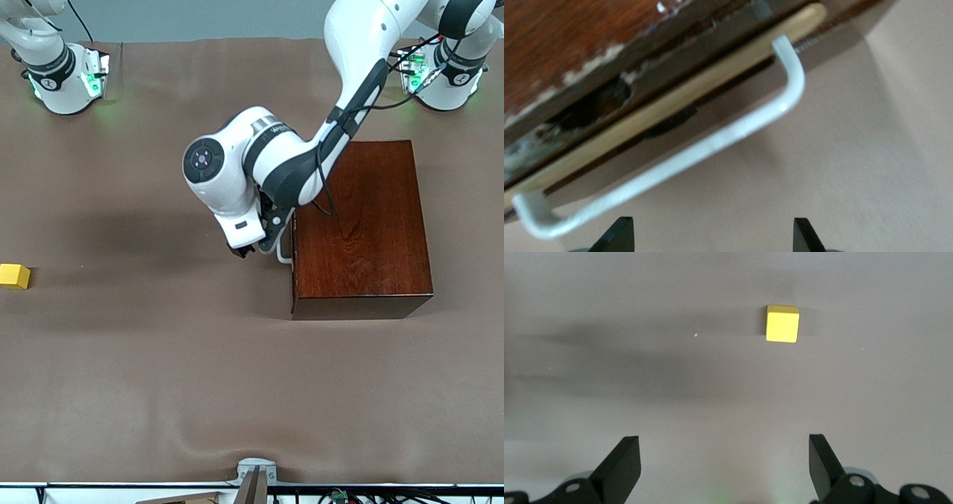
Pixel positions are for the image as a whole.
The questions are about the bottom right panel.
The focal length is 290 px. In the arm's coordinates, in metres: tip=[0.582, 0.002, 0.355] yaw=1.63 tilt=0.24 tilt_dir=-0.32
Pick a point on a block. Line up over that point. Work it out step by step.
Block: at (783, 324)
Spot straight below the gripper: (753, 300)
Offset right in the image ≈ 0.048 m
Offset up in the image ≈ -0.028 m
Image right, in the arm's axes = (cos(yaw), sin(yaw)) = (cos(1.63), sin(1.63)) = (-0.059, 0.998)
Image up, in the arm's axes = (-sin(yaw), cos(yaw)) = (-0.998, -0.059)
Move = offset right × image right + offset up × image up = 0.048 × (-0.059, 0.998) + (-0.028) × (-0.998, -0.059) = (0.025, 0.050) m
Target = tip + move = (0.582, 0.002) + (0.025, 0.050) = (0.607, 0.052) m
Distance to move = √(0.025² + 0.050²) = 0.056 m
Lined up already (within 0.02 m)? 0.056 ≥ 0.02, so no
